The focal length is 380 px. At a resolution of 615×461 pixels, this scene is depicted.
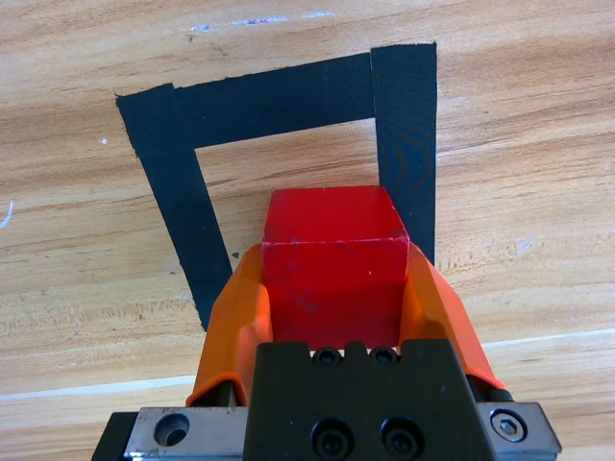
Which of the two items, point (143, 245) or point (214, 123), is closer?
point (214, 123)

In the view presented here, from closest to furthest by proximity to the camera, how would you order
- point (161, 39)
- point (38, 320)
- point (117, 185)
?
point (161, 39) < point (117, 185) < point (38, 320)

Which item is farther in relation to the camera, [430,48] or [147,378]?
[147,378]

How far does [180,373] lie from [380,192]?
0.433 feet

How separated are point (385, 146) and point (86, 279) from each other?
133 mm

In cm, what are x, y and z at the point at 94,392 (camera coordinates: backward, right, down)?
(-19.2, -10.9, 8.2)

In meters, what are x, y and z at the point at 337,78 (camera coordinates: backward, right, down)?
(-0.119, 0.010, -0.049)

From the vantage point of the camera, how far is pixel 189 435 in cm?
7.1

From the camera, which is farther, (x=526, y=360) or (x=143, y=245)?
(x=526, y=360)

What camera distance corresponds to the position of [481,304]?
0.16m

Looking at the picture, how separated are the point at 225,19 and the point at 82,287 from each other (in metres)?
0.12

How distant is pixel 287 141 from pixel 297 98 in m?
0.01

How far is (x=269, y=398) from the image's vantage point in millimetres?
65

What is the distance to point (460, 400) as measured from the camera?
64 mm

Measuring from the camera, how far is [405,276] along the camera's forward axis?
0.11 m

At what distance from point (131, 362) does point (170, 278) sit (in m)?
0.06

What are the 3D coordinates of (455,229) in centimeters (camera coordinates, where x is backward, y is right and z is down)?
(-14.5, 5.7, -0.2)

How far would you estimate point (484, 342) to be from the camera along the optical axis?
6.84 inches

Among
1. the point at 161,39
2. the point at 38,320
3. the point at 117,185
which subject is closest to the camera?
the point at 161,39

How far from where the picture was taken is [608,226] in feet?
0.47

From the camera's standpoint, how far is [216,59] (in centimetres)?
11.6

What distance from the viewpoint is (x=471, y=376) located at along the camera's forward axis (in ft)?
0.27

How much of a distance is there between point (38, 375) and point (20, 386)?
0.01 meters
